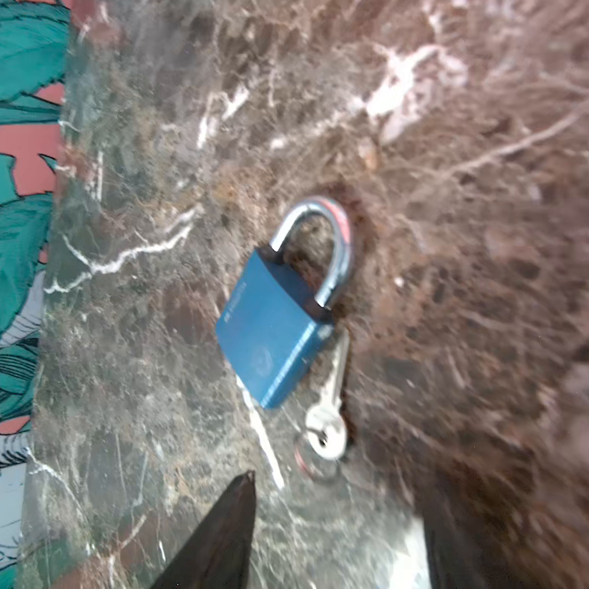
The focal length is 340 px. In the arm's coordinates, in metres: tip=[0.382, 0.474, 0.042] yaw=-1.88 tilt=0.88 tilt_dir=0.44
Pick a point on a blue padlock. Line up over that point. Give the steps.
Blue padlock: at (275, 326)
Spot straight below the gripper: (371, 472)
Offset right in the image ≈ -0.027 m
Offset up in the image ≈ 0.045 m
Image right, in the arm's axes = (cos(yaw), sin(yaw)) = (cos(-1.88), sin(-1.88)) = (-0.304, -0.953)
Image up, in the arm's axes = (-sin(yaw), cos(yaw)) = (0.953, -0.304)
Move = offset right × image right + offset up × image up = -0.027 × (-0.304, -0.953) + 0.045 × (0.953, -0.304) = (0.051, 0.012) m
Target = tip + move = (0.382, 0.474) + (0.051, 0.012) = (0.433, 0.486) m
Distance to move = √(0.051² + 0.012²) = 0.052 m
Lined up before moving (within 0.02 m)? 0.052 ≥ 0.02, so no
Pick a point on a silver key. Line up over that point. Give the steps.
Silver key: at (328, 404)
Spot straight below the gripper: (371, 472)
Offset right in the image ≈ -0.016 m
Offset up in the image ≈ 0.019 m
Image right, in the arm's axes = (cos(yaw), sin(yaw)) = (cos(-1.88), sin(-1.88)) = (-0.304, -0.953)
Image up, in the arm's axes = (-sin(yaw), cos(yaw)) = (0.953, -0.304)
Move = offset right × image right + offset up × image up = -0.016 × (-0.304, -0.953) + 0.019 × (0.953, -0.304) = (0.023, 0.009) m
Target = tip + move = (0.382, 0.474) + (0.023, 0.009) = (0.405, 0.483) m
Distance to move = √(0.023² + 0.009²) = 0.025 m
Lined up before moving (within 0.02 m)? 0.025 ≥ 0.02, so no
